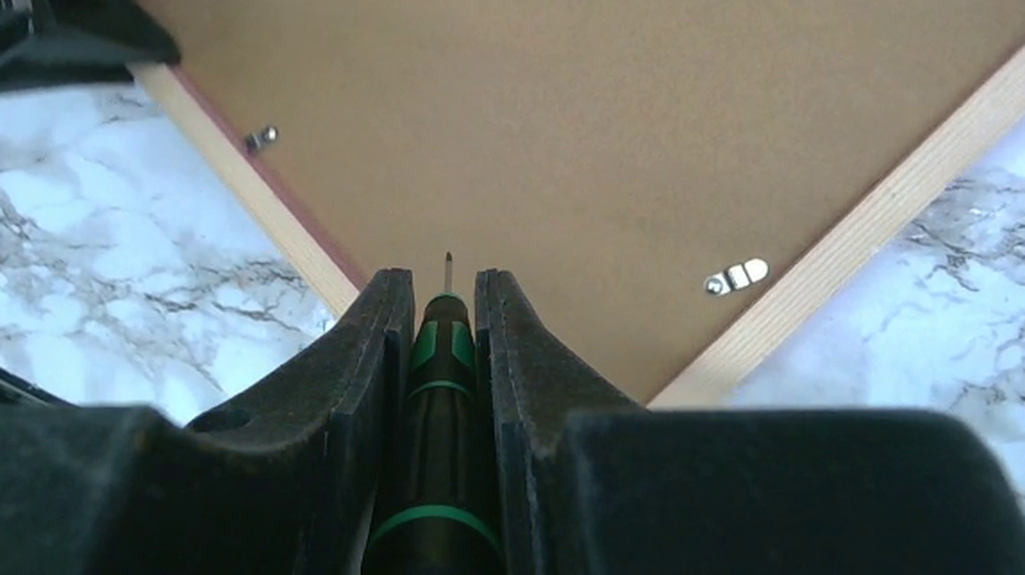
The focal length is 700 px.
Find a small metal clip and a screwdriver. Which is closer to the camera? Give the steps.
Small metal clip: pixel (752, 272), depth ≈ 25.1 cm
Screwdriver: pixel (434, 559), depth ≈ 7.6 cm
Comparison: 7.6 < 25.1
Answer: screwdriver
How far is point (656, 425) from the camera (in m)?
0.034
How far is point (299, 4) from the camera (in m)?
0.316
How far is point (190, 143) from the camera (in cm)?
34.1
